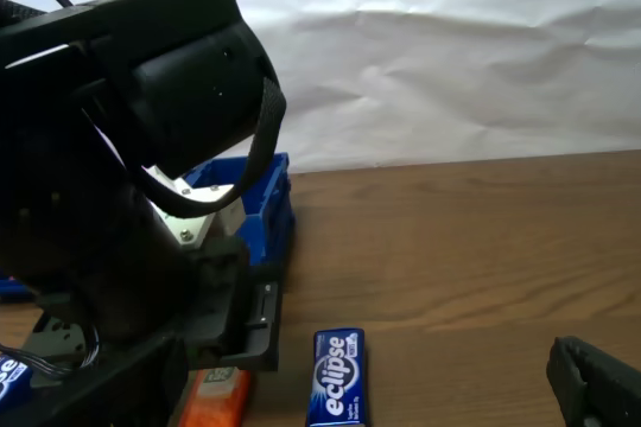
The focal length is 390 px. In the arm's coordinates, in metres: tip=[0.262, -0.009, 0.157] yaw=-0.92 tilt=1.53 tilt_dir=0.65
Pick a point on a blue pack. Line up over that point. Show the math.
Blue pack: pixel (336, 378)
Where the gripper would land: below the image
Gap right in the image ≈ -0.036 m
Gap up in the image ≈ 0.099 m
Image right, in the arm's axes = (cos(yaw), sin(yaw)) = (cos(-0.92), sin(-0.92)) = (0.606, -0.796)
Image up, in the arm's axes = (-sin(yaw), cos(yaw)) = (0.796, 0.606)
Move = gap right × image right + gap up × image up = -0.036 × (0.606, -0.796) + 0.099 × (0.796, 0.606) = (0.057, 0.089) m
New position = tip + move = (0.262, -0.009) + (0.057, 0.089) = (0.319, 0.080) m
Length of the move = √(0.057² + 0.089²) = 0.106 m
Lined up to begin with (within 0.02 m)? 0.106 ≥ 0.02, so no
